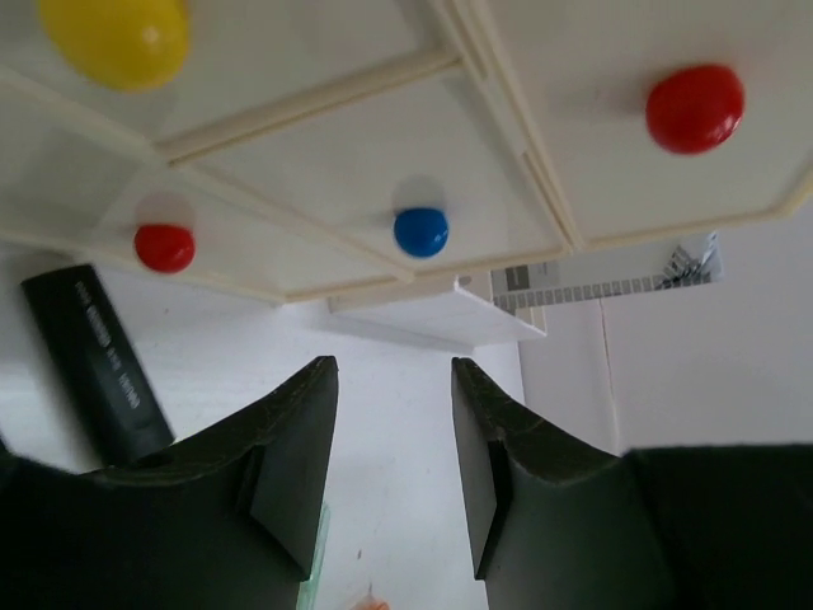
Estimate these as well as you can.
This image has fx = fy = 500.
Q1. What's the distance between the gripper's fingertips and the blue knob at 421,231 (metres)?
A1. 0.047 metres

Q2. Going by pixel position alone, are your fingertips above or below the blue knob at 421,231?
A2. below

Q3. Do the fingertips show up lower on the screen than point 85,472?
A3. no

